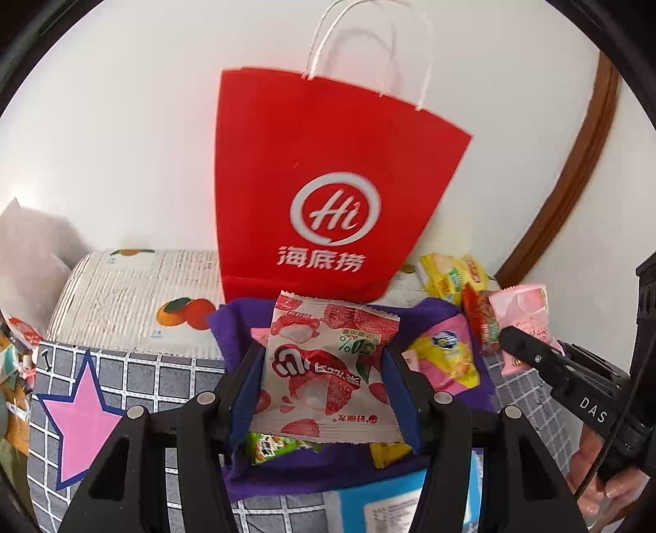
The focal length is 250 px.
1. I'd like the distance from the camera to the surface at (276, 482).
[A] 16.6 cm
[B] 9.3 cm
[A] 16.6 cm
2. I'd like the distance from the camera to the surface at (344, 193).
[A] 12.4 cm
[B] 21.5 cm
[B] 21.5 cm
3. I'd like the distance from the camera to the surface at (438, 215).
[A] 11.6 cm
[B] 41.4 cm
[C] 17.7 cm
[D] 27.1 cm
[B] 41.4 cm
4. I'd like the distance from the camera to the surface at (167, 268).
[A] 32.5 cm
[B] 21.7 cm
[A] 32.5 cm
